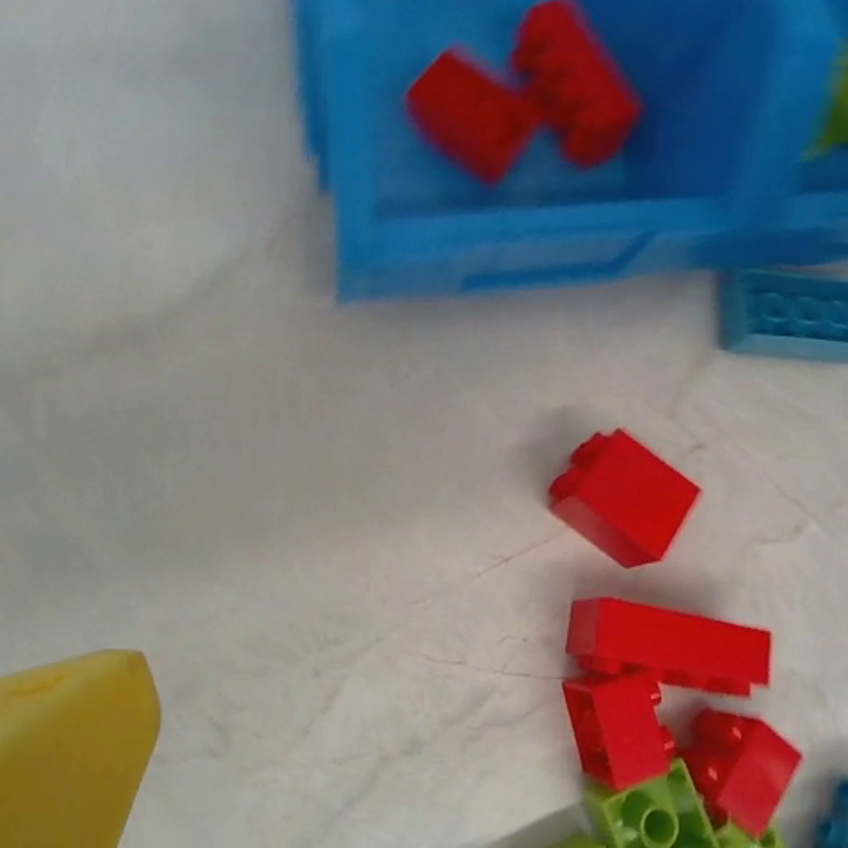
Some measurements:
Input: For someone opposite the camera, to bring the single red brick near (624, 498) closer to the flat blue brick near (799, 315), should I say move it to your left or right?
Output: left
Input: To put the single red brick near (624, 498) at the image centre by sliding the object itself, should it move left or right?
Output: left
